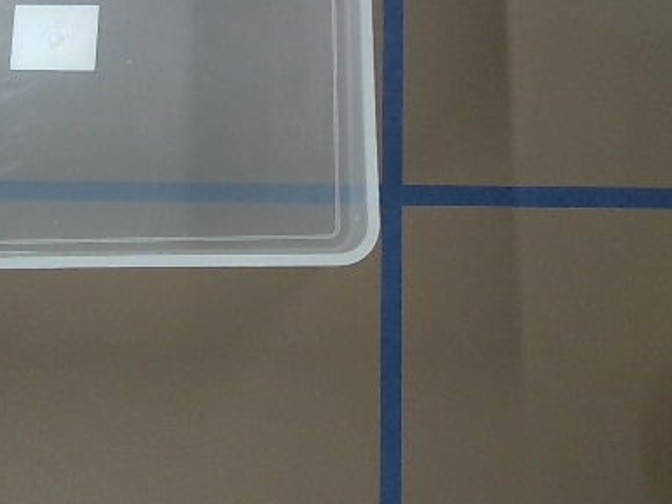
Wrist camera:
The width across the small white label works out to 4 cm.
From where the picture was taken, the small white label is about 42 cm away.
